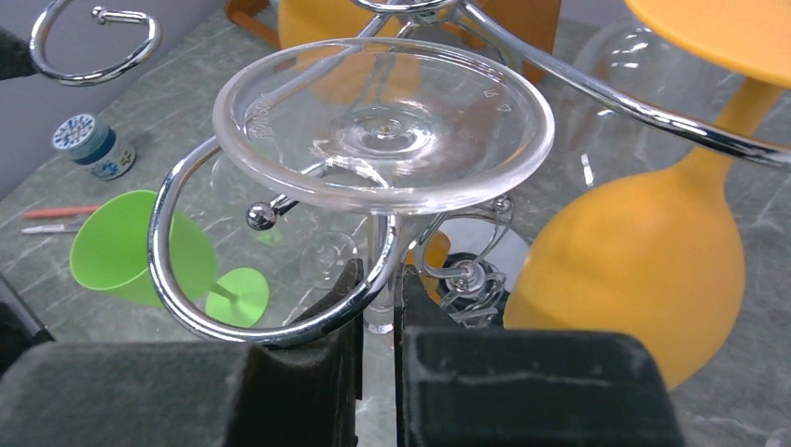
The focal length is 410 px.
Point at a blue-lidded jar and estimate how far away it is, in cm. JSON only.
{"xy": [86, 140], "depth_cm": 51.8}
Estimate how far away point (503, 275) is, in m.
0.39
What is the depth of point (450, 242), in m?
0.42
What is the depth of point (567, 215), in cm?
15.9
